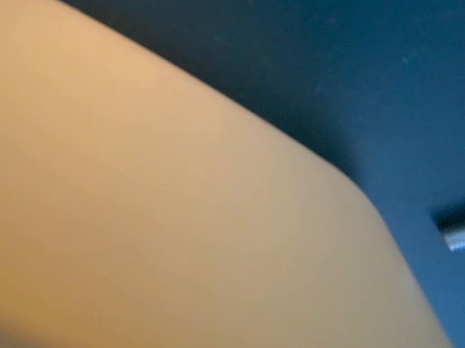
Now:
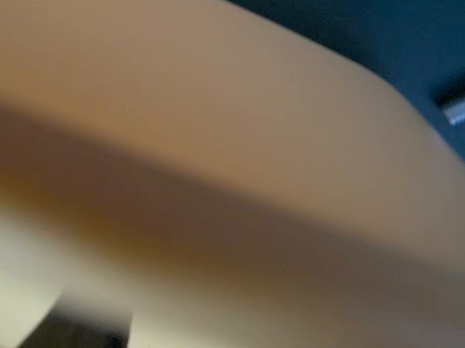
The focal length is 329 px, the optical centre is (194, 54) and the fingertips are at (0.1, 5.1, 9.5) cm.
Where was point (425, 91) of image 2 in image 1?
[426, 212]
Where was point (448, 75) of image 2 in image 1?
[449, 201]
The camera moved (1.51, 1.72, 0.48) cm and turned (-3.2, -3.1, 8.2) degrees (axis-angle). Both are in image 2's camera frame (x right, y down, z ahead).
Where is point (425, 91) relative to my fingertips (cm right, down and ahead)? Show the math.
Match in image 1: (426, 212)
Lens distortion: small, but non-square pixels can throw off triangulation
Estimated depth ≈ 8.2 cm
Right of the camera = (x − centre x) × depth / focal length = (425 − 194) × 8.2 / 329 = 5.8 cm
Down from the camera = (y − centre y) × depth / focal length = (91 − 54) × 8.2 / 329 = 0.9 cm
Offset = (right, down, depth) − fingertips = (5.8, 0.9, 8.2) − (0.1, 5.1, 9.5) = (5.7, -4.2, -1.3) cm
Between the fingers? no
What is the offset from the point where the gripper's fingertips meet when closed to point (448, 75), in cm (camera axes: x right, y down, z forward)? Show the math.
Match in image 1: (449, 201)
Lens distortion: small, but non-square pixels can throw off triangulation
Estimated depth ≈ 7.9 cm
Right of the camera = (x − centre x) × depth / focal length = (448 − 194) × 7.9 / 329 = 6.1 cm
Down from the camera = (y − centre y) × depth / focal length = (75 − 54) × 7.9 / 329 = 0.5 cm
Offset = (right, down, depth) − fingertips = (6.1, 0.5, 7.9) − (0.1, 5.1, 9.5) = (6.0, -4.6, -1.6) cm
Between the fingers? no
